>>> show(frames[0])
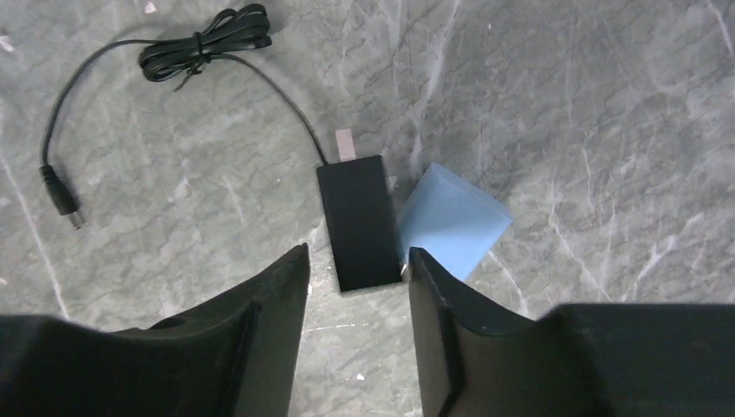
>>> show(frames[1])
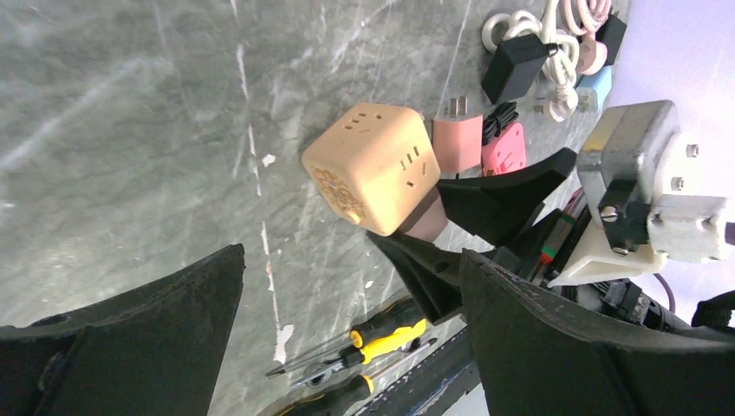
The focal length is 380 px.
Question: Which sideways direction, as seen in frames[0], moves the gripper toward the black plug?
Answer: Left.

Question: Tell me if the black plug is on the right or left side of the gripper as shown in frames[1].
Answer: Right.

